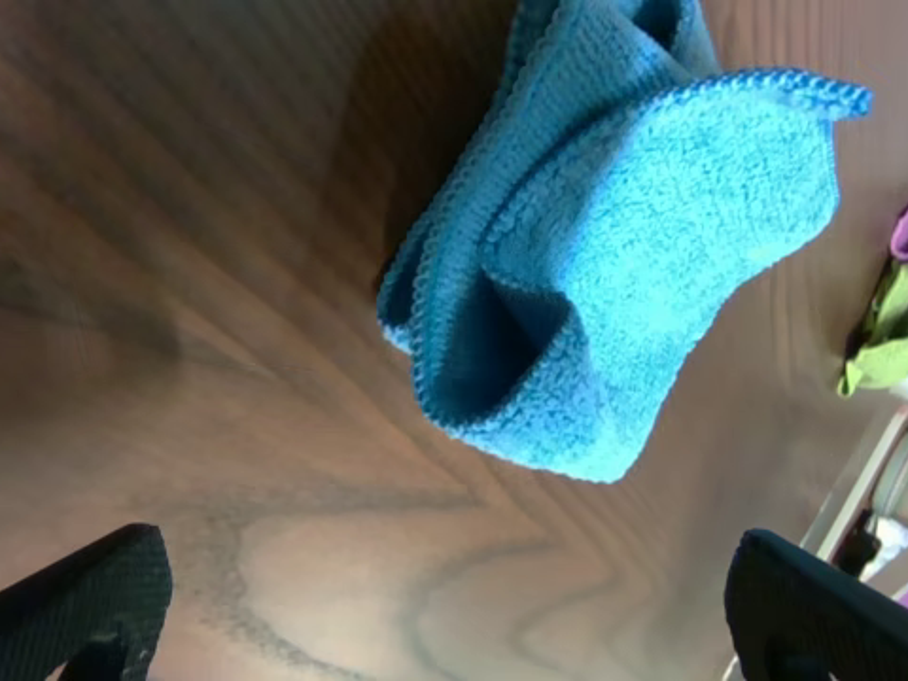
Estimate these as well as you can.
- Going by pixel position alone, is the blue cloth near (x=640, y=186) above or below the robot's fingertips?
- Above
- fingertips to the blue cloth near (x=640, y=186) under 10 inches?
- Yep
